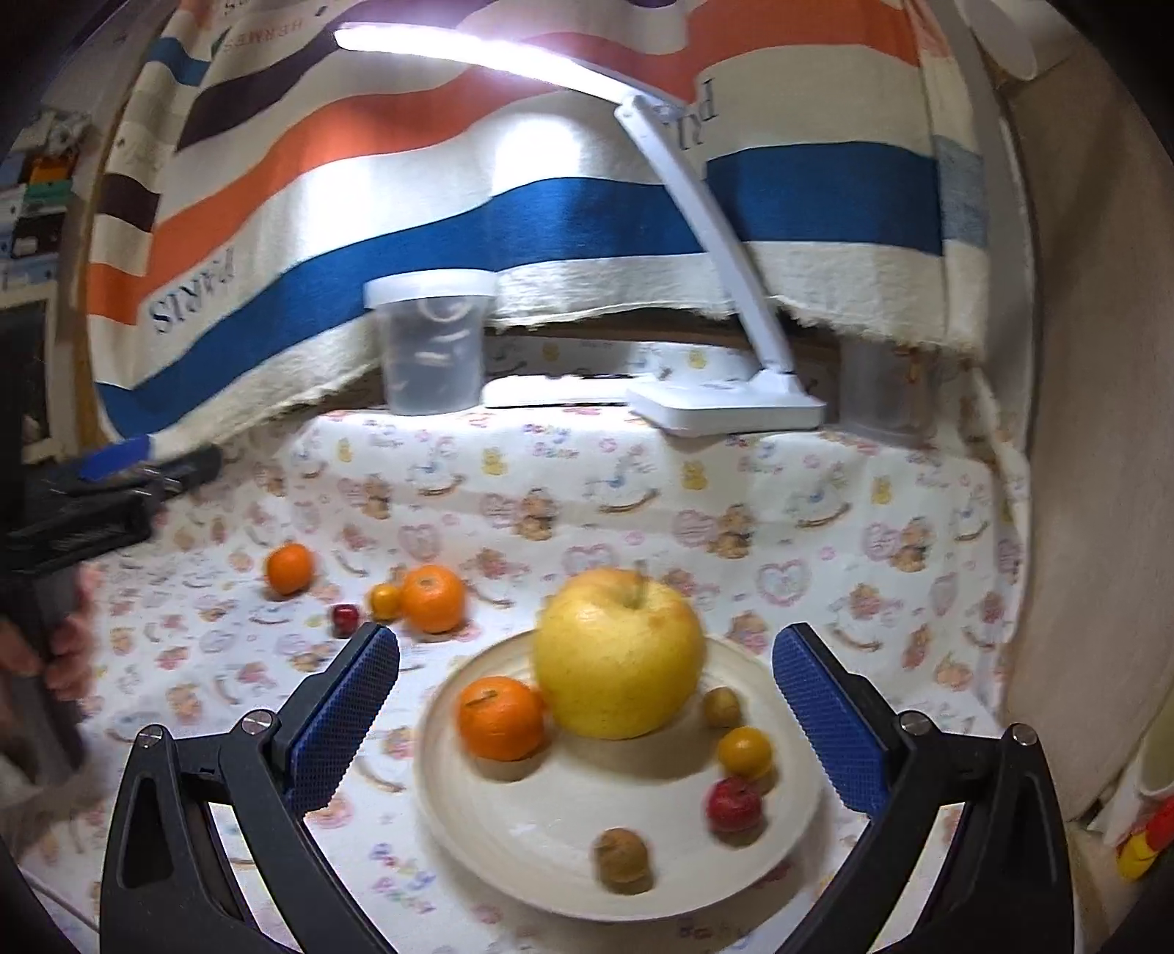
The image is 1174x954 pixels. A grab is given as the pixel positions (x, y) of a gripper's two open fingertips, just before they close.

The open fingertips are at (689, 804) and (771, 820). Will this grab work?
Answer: Yes

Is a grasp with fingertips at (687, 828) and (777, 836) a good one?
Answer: No

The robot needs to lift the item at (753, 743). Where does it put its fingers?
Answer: [[695, 784], [779, 792]]

